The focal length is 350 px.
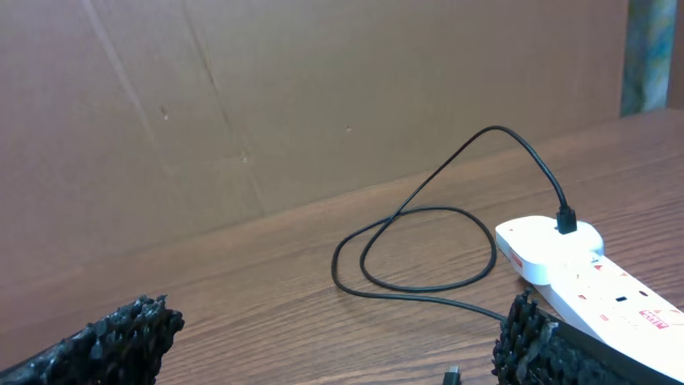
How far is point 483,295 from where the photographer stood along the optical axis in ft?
1.105

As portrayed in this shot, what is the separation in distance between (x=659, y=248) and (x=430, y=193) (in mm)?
284

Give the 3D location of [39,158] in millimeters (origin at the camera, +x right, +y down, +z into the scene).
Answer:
(-525, -57, 601)

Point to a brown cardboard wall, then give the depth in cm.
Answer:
[267,96], 58.0 cm

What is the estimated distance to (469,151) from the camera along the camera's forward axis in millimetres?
630

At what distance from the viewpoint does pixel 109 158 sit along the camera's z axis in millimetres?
607

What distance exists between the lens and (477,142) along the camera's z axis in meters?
0.624

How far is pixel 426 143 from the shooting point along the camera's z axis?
0.625 metres

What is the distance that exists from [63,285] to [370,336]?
608 mm

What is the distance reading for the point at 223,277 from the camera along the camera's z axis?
499mm

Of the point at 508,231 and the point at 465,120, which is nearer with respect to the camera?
the point at 508,231

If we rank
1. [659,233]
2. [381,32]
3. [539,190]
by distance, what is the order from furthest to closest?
[381,32]
[539,190]
[659,233]

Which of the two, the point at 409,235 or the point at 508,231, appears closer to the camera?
the point at 508,231

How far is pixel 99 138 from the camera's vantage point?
23.36 inches

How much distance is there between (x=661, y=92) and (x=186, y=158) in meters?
0.849

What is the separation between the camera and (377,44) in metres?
0.558

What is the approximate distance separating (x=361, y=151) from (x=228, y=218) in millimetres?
284

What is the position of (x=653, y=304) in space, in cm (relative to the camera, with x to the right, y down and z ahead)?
(23.1, 8.3, 25.2)

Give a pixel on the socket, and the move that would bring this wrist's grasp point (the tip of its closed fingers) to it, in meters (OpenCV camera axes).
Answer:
(583, 272), offset (0.207, 0.034, 0.196)
